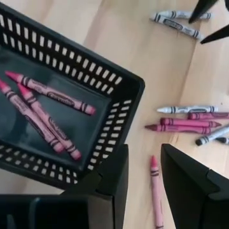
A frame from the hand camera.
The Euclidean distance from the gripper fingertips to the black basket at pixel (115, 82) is 4.3 inches.
